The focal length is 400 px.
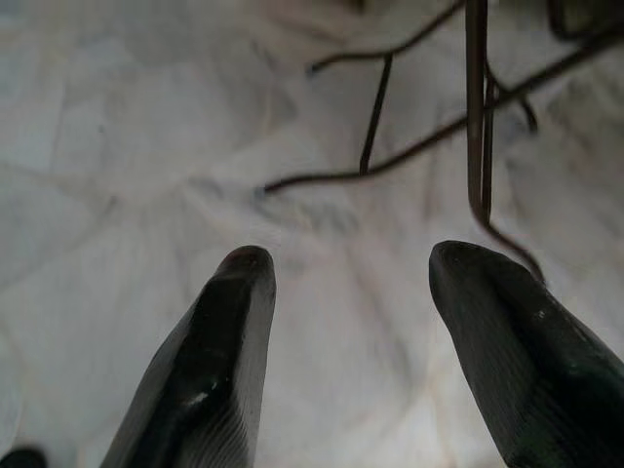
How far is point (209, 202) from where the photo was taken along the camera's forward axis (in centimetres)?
85.3

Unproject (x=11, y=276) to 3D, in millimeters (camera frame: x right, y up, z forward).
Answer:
(-596, -86, 776)

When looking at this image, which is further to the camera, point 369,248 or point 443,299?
point 369,248

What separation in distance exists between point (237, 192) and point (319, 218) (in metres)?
0.189

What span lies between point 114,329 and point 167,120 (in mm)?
489

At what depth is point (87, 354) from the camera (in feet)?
2.255

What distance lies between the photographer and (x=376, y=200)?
902 millimetres

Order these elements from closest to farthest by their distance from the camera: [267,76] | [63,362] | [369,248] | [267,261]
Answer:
[267,261] < [63,362] < [369,248] < [267,76]

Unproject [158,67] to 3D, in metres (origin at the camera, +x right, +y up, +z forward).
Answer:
(-0.397, 0.421, 1.004)

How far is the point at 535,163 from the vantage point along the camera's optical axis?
1.028 m

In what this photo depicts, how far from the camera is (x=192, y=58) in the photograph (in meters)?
1.036

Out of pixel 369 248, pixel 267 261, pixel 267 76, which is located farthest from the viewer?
pixel 267 76

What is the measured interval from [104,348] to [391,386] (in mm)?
515

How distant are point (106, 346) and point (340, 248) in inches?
18.75

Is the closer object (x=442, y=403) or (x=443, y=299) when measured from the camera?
(x=443, y=299)

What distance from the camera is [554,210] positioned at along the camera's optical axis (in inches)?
37.48

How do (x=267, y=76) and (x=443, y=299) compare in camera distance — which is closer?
(x=443, y=299)

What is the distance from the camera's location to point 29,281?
2.536ft

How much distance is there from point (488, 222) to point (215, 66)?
775 millimetres

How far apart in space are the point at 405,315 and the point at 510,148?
1.888ft

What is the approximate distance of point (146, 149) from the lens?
35.23 inches

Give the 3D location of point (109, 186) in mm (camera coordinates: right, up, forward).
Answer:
(-444, 100, 857)

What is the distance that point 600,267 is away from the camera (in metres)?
0.886
